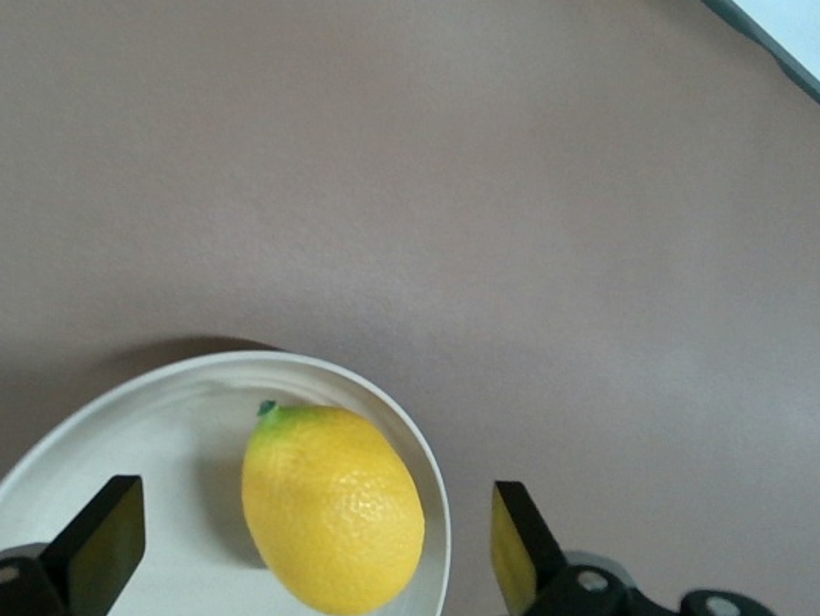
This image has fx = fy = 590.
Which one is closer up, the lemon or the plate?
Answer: lemon
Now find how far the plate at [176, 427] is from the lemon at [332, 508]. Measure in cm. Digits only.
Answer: 7.0
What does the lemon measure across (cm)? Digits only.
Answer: 6.4
